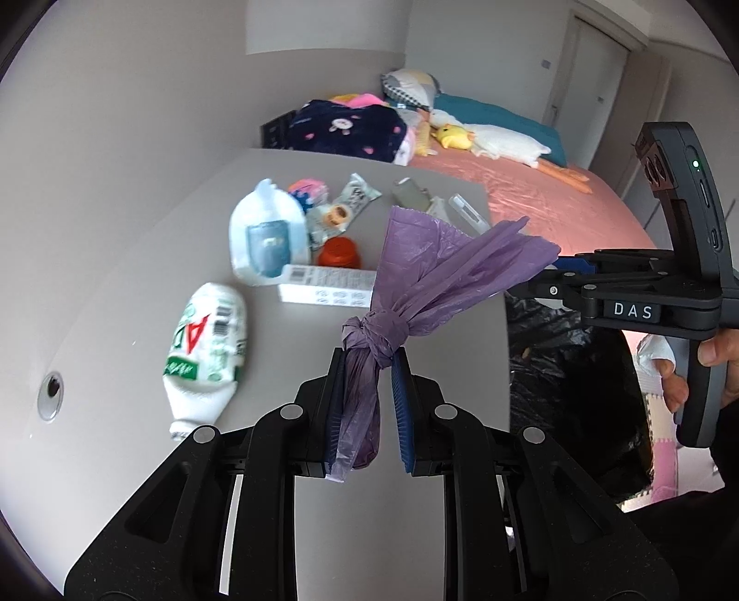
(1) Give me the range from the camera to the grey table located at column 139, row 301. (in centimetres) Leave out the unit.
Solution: 24.5
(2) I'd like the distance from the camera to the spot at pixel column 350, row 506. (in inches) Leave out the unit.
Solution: 6.2
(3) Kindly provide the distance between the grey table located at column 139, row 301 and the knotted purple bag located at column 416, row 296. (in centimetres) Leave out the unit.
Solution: 30.8
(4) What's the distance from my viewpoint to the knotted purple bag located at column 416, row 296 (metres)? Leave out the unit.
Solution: 0.124
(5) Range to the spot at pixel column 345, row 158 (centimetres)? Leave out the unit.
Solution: 49.4
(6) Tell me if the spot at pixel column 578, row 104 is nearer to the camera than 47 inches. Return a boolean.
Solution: false
